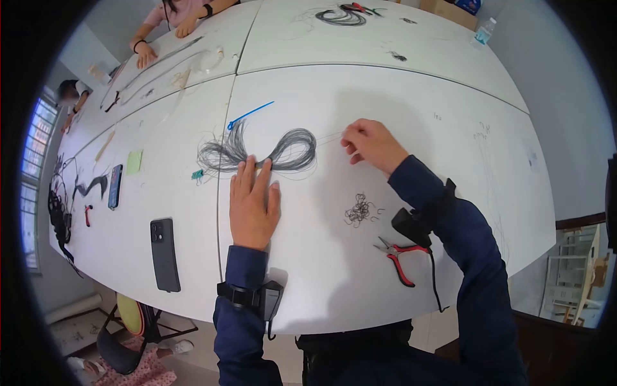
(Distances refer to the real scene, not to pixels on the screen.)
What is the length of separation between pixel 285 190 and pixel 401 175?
7.96 inches

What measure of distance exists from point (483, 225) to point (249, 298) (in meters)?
0.389

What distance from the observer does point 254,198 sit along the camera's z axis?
0.313m

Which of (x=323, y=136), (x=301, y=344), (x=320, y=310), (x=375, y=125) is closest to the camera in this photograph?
(x=375, y=125)

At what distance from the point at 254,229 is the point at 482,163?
557 mm

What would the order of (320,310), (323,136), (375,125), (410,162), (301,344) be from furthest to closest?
(301,344)
(323,136)
(320,310)
(375,125)
(410,162)

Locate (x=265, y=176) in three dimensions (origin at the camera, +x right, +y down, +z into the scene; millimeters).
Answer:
(-99, -46, 336)

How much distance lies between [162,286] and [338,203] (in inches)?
17.18

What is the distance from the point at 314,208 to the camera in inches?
13.76

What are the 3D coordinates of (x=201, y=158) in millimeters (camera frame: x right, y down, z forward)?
(-261, -98, 364)

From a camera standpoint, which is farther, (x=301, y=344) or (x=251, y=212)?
(x=301, y=344)

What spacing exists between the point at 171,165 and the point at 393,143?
1.531 ft

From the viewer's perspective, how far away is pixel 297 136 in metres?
0.370

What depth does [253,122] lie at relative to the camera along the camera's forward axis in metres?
0.377

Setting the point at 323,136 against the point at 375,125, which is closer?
the point at 375,125

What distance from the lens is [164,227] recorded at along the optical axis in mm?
329

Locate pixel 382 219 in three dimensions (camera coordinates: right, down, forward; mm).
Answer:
(112, 30, 349)

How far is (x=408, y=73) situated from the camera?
1.356 feet

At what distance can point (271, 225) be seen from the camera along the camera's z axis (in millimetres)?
316

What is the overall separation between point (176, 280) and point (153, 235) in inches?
4.69

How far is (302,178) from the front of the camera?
0.356 meters

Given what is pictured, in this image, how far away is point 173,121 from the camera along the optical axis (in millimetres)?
371
